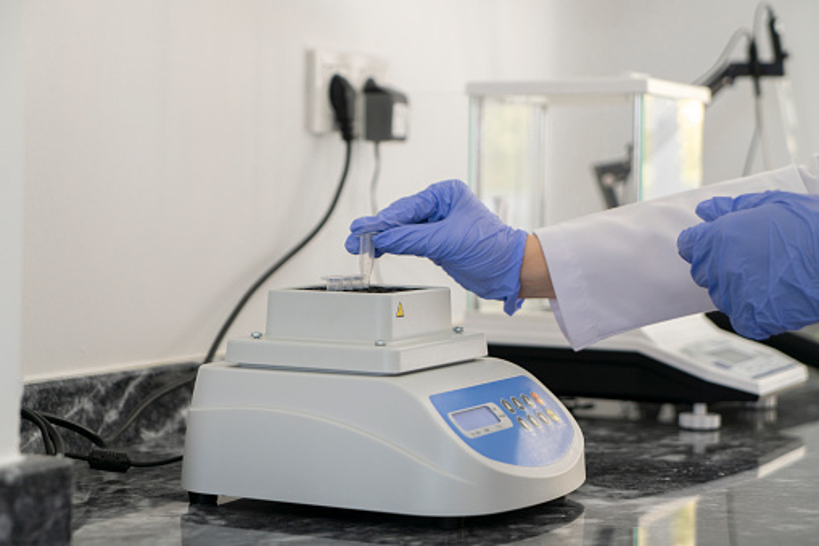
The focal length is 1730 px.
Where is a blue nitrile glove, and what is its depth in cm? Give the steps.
Position in the image: (451, 239)
Edges: (359, 218), (518, 266)
Size in the image = sqrt((518 - 359)**2 + (266 - 218)**2) = 166 px
True size ~ 12.7 cm
Distance from the camera = focal length * true size / size in the image = 1730 * 12.7 / 166 = 132.4 cm
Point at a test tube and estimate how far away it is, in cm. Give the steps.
Position in the image: (366, 258)
Edges: (366, 234), (366, 287)
Size in the image = 287 - 234 = 53 px
True size ~ 3.9 cm
Distance from the camera = focal length * true size / size in the image = 1730 * 3.9 / 53 = 127.3 cm
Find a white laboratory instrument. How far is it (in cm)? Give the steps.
Position in the image: (375, 413)
Edges: (195, 393), (581, 435)
Size in the image = sqrt((581 - 195)**2 + (435 - 393)**2) = 388 px
True size ~ 26.3 cm
Distance from the camera = focal length * true size / size in the image = 1730 * 26.3 / 388 = 117.3 cm
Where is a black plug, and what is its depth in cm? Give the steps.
Position in the image: (343, 105)
Edges: (338, 74), (348, 140)
Size in the image = sqrt((348 - 338)**2 + (140 - 74)**2) = 67 px
True size ~ 6.5 cm
Distance from the camera = focal length * true size / size in the image = 1730 * 6.5 / 67 = 167.8 cm
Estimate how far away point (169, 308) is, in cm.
149.4
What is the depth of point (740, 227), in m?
1.200
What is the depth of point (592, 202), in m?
1.745
